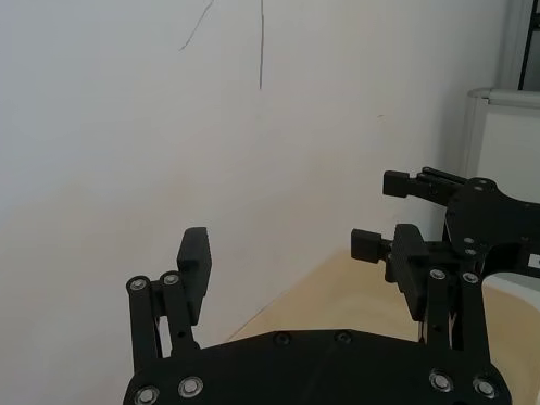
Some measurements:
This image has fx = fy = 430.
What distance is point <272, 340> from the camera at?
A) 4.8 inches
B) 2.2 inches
A)

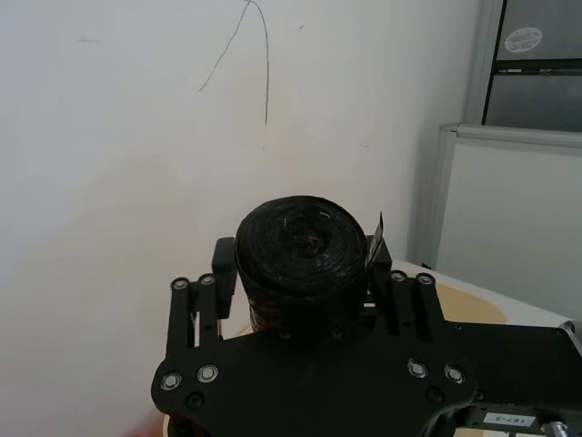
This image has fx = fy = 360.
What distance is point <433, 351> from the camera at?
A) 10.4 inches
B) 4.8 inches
B)

